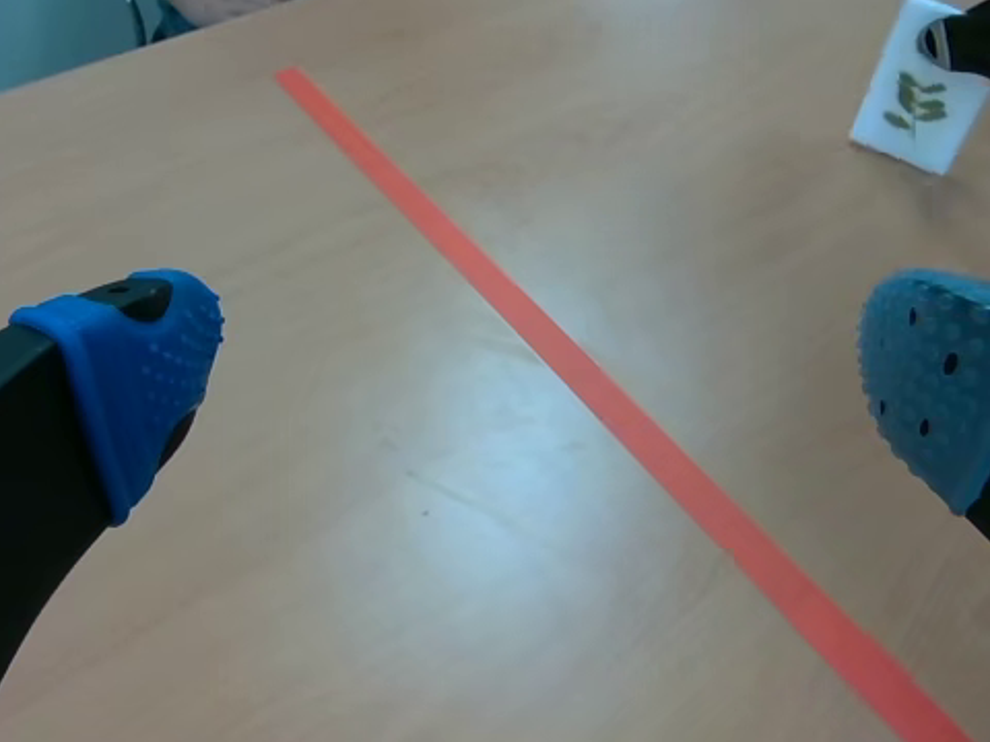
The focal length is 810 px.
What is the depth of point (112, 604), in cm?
32.5
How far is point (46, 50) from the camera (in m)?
1.053
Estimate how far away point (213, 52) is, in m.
0.624
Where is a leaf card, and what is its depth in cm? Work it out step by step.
Location: (912, 87)
Endpoints: (878, 64), (983, 106)
Apparent size = √((983 - 878)² + (106 - 64)²) = 113 px
Actual size ≈ 6.4 cm
Depth = focal length · actual size / apparent size = 810 · 6.4 / 113 = 45.9 cm
